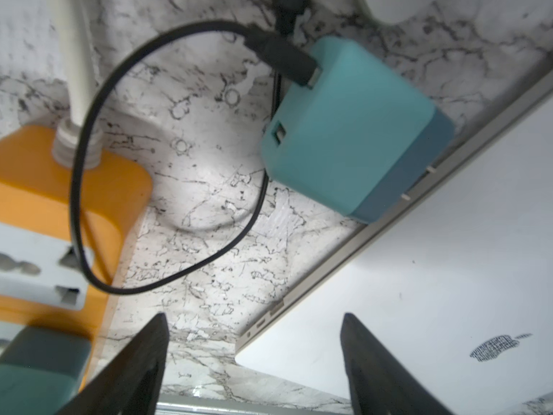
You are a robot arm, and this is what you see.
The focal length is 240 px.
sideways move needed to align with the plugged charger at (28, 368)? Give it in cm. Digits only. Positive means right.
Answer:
-8
